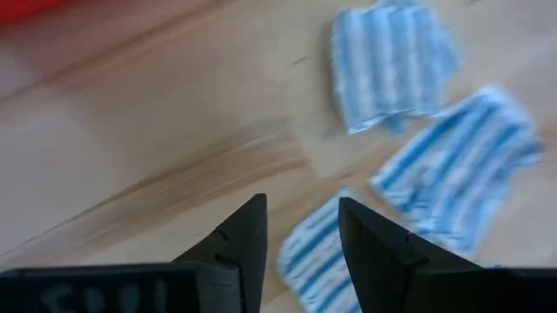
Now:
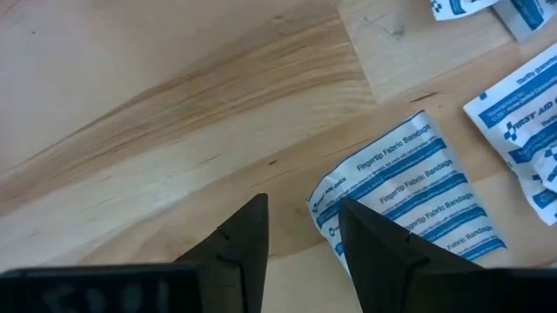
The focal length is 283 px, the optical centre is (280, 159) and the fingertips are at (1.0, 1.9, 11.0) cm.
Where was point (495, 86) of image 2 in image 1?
[384, 166]
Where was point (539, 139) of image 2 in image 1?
[412, 196]
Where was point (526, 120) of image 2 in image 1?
[403, 185]
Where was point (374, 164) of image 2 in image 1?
[319, 224]
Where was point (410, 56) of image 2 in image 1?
[335, 151]
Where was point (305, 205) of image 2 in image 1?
[274, 264]
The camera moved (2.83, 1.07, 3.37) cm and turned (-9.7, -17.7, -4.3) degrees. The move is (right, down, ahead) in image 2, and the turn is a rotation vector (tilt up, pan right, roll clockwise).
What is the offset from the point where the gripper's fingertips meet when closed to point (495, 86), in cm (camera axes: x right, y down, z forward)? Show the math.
Match in image 1: (384, 166)
Lens distortion: small
Corrected for the turn = (384, 166) rotated by (9.7, 17.7, 4.3) degrees = (503, 127)
Parallax in y = 127 - 86 = 41 px
Pixels from centre = 127 - 159 = -32 px
Depth = (focal length * move down - pixels from centre * move ahead) / parallax = (283 * 1.07 - (-32) * 3.37) / 41 = (302.81 - (-107.84)) / 41 = 410.65 / 41 = 10.0 cm
Right of the camera = (x - centre x) * depth / focal length = (495 - 280) * 10.0 / 283 = 7.6 cm
Down from the camera = (y - centre y) * depth / focal length = (86 - 159) * 10.0 / 283 = -2.6 cm
From the fingertips = (right, down, depth) - fingertips = (7.6, -2.6, 10.0) - (1.0, 1.9, 11.0) = (6.6, -4.5, -1.0) cm
Between the fingers? no
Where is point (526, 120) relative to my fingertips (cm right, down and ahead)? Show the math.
Match in image 1: (403, 185)
Lens distortion: small
Corrected for the turn = (403, 185) rotated by (9.7, 17.7, 4.3) degrees = (526, 152)
Parallax in y = 152 - 120 = 32 px
Pixels from centre = 152 - 159 = -7 px
Depth = (focal length * move down - pixels from centre * move ahead) / parallax = (283 * 1.07 - (-7) * 3.37) / 32 = (302.81 - (-23.59)) / 32 = 326.4 / 32 = 10.2 cm
Right of the camera = (x - centre x) * depth / focal length = (526 - 280) * 10.2 / 283 = 8.9 cm
Down from the camera = (y - centre y) * depth / focal length = (120 - 159) * 10.2 / 283 = -1.4 cm
From the fingertips = (right, down, depth) - fingertips = (8.9, -1.4, 10.2) - (1.0, 1.9, 11.0) = (7.9, -3.3, -0.8) cm
Between the fingers? no
